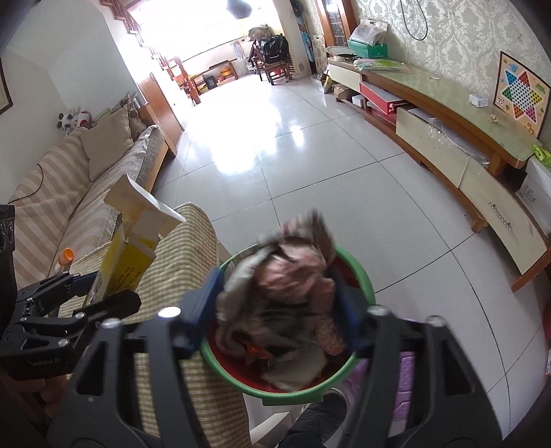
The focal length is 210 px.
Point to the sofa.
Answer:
(51,192)

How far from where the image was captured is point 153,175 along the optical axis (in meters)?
1.292

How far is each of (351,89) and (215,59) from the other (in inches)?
137.10

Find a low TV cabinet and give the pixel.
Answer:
(447, 114)

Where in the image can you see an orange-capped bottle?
[67, 257]

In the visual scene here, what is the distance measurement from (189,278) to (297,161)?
0.994 m

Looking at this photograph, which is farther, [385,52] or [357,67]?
[385,52]

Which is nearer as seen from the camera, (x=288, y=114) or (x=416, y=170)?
(x=416, y=170)

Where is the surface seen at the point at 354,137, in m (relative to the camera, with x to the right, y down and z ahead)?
(0.498, -0.485, 1.181)

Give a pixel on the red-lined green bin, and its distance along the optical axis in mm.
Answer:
[295, 396], 175 mm

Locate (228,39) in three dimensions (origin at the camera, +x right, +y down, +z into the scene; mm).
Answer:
(-922, -3539, 3058)

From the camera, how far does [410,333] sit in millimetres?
62

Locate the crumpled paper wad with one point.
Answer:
(293,275)

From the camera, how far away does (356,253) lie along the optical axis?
2.382ft

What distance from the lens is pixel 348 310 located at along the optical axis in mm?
83

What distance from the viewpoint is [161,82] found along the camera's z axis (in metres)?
1.860

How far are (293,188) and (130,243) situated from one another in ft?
3.144

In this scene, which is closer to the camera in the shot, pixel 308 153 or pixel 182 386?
pixel 182 386

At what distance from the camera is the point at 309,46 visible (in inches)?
83.65

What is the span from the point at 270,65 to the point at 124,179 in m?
2.910

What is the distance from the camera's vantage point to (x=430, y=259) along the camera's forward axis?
605 mm

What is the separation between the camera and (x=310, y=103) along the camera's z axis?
1.705m
